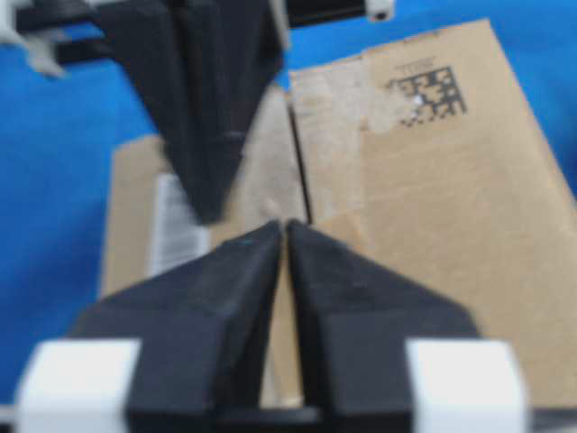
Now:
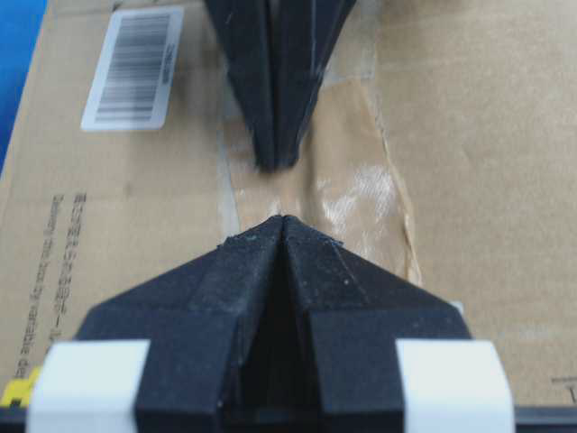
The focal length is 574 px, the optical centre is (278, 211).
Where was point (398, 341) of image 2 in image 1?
on the gripper
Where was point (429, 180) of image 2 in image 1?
hidden
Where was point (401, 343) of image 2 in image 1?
on the gripper
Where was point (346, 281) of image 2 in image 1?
on the gripper
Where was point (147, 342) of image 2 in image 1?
on the gripper
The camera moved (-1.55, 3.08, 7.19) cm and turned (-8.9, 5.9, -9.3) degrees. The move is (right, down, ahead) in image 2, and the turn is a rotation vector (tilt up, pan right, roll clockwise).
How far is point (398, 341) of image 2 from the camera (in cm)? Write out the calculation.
Match in image 1: it moves with the camera, so can't triangulate
Depth ≈ 6.8 cm
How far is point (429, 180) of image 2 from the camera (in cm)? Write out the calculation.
Match in image 1: hidden, so can't triangulate
Depth ≈ 13.1 cm
